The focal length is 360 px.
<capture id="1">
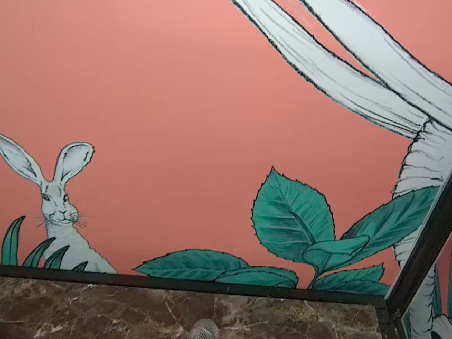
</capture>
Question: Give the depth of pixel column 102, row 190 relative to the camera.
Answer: 64.9 centimeters

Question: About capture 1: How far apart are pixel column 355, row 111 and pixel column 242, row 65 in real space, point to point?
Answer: 17.7 centimeters

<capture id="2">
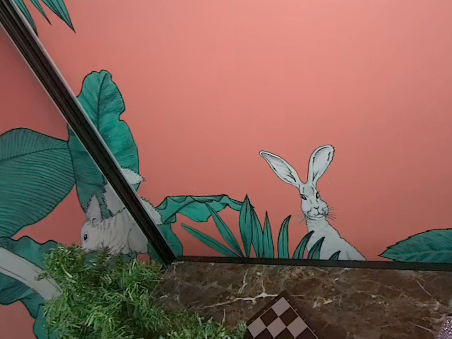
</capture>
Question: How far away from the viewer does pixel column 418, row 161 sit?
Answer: 62.4 centimeters

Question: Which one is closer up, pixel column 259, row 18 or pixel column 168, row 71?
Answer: pixel column 259, row 18

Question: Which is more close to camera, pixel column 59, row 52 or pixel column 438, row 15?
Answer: pixel column 438, row 15

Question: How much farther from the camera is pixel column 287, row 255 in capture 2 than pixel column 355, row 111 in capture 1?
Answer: 42.1 centimeters

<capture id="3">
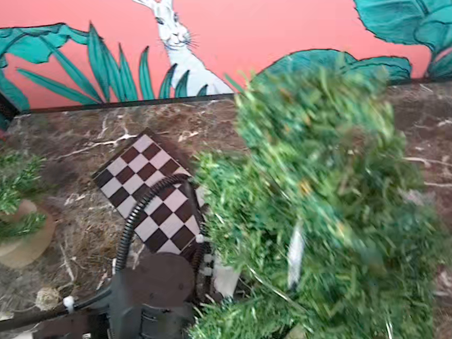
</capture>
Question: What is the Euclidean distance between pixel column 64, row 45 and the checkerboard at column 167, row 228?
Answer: 46.8 centimeters

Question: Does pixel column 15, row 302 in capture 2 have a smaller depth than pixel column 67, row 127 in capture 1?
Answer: no

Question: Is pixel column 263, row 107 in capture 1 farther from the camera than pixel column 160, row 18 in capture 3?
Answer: no

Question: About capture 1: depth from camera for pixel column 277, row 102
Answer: 51.6 centimeters

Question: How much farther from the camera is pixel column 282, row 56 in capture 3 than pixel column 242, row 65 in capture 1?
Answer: 21.9 centimeters

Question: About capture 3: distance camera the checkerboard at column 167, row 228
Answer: 60.3 centimeters

